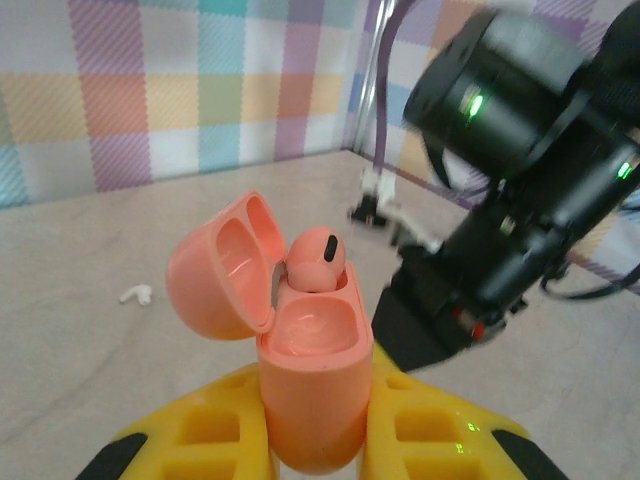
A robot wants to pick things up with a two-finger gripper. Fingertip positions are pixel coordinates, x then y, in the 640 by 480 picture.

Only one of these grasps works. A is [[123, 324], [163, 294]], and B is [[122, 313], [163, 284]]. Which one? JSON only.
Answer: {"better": "B", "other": "slips"}

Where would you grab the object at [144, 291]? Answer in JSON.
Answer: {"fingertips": [[121, 314], [160, 282]]}

